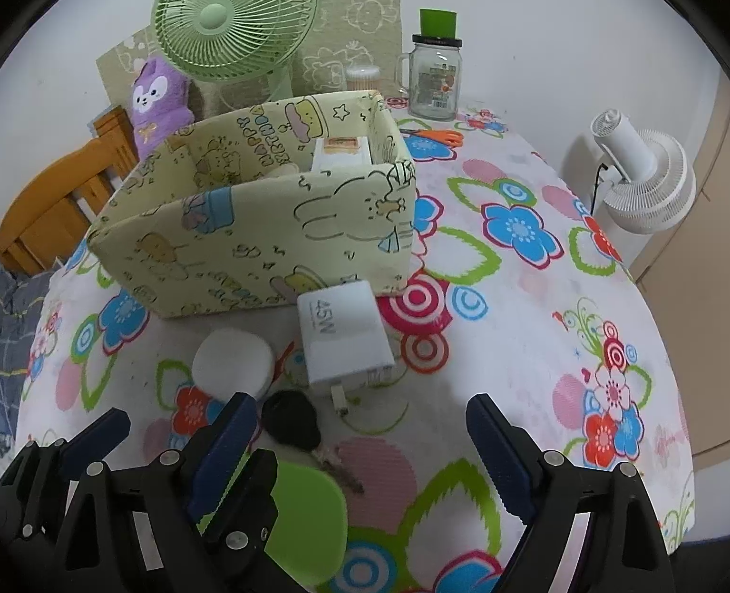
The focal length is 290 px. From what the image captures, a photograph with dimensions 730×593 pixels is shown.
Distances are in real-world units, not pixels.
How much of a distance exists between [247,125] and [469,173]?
22.8 cm

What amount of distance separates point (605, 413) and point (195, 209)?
26.7cm

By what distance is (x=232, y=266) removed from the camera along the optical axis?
149 millimetres

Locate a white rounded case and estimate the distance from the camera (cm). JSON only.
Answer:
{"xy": [233, 364], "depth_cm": 15.6}

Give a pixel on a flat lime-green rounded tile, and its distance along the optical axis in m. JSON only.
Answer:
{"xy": [311, 524], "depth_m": 0.112}

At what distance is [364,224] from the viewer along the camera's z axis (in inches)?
5.38

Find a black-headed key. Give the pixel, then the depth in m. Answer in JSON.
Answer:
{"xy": [294, 421], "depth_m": 0.149}

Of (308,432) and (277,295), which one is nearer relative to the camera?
(308,432)

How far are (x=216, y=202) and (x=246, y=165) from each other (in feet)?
0.51

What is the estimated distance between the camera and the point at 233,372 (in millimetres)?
153

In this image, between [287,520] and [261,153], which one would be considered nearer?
[287,520]

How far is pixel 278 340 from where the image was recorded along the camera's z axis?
0.18 meters

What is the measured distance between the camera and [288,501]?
4.69 inches

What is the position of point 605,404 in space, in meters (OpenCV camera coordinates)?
(0.165, 0.069, 0.139)

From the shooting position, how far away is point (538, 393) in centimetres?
15.0

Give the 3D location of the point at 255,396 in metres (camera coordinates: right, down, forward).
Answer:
(-0.060, 0.055, 0.147)

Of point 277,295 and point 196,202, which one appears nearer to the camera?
point 196,202

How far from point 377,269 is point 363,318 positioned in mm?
29

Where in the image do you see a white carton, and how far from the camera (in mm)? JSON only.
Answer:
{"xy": [341, 152], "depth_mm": 205}

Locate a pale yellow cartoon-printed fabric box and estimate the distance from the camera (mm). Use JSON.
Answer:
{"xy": [269, 249], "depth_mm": 143}

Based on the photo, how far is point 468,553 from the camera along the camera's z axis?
101 millimetres

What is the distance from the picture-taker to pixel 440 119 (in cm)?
37.9
